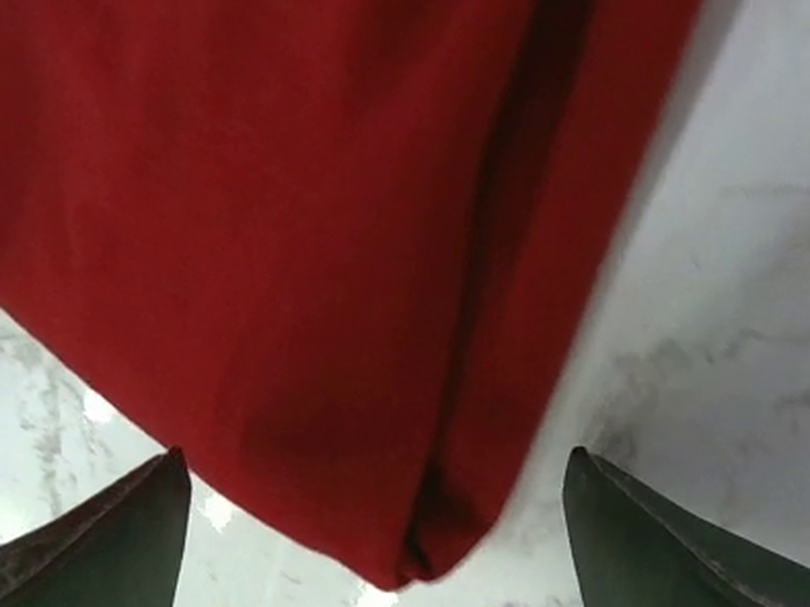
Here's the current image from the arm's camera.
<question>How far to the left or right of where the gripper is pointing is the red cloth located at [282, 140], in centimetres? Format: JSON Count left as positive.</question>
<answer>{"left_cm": 1.6}</answer>
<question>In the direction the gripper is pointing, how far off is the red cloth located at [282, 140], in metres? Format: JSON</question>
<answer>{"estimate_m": 0.043}</answer>
